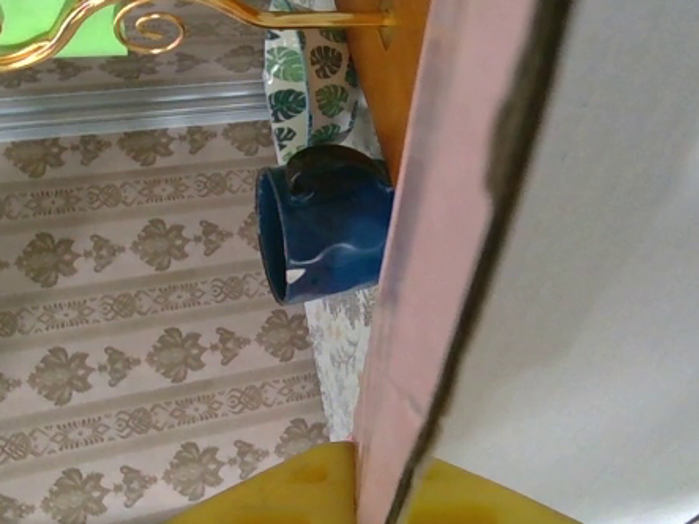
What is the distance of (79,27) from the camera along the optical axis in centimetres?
29.5

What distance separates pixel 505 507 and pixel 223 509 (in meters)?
0.032

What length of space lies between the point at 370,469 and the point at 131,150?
803 mm

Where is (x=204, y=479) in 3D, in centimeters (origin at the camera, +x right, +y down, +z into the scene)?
(-17.6, 26.2, 75.3)

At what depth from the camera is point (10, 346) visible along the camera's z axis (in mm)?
725

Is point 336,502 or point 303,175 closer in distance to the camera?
point 336,502

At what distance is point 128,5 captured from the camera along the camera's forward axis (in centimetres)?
28.5

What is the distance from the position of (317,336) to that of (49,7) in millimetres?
474

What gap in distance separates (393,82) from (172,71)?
19.61 inches

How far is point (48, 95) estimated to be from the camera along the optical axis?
74.5cm

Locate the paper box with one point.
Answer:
(663, 177)

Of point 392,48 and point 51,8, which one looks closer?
point 51,8

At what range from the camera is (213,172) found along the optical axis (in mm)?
825

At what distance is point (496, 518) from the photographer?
70mm

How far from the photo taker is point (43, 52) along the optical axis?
300mm

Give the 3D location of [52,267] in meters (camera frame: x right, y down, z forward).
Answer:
(-0.363, 0.006, 0.751)

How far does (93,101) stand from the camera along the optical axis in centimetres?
76.4

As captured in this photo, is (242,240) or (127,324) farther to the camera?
(242,240)
